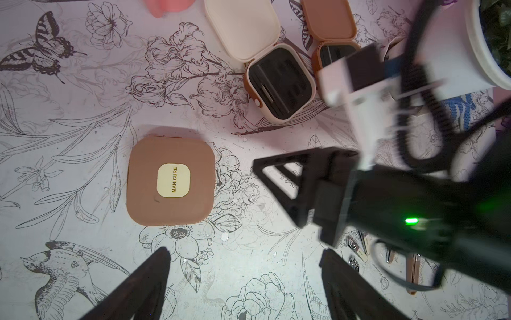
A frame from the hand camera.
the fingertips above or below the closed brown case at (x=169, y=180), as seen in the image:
below
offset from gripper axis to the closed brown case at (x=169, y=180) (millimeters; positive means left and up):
102, -45
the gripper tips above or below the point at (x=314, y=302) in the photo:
above
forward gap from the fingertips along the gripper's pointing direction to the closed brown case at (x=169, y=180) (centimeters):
13.8
